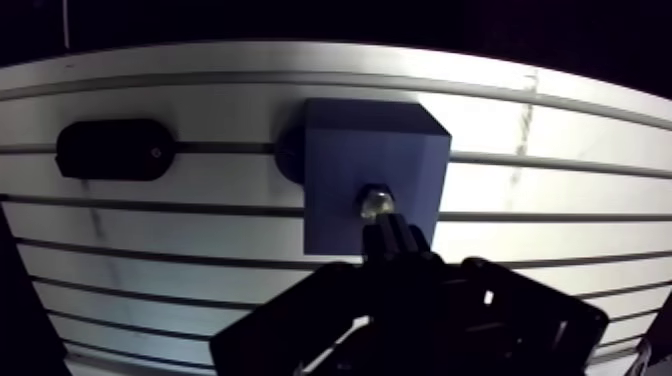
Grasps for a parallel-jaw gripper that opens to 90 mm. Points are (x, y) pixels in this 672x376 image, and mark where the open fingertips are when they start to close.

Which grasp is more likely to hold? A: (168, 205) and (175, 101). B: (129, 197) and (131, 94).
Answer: B

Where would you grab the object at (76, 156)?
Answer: [[109, 103], [118, 189]]

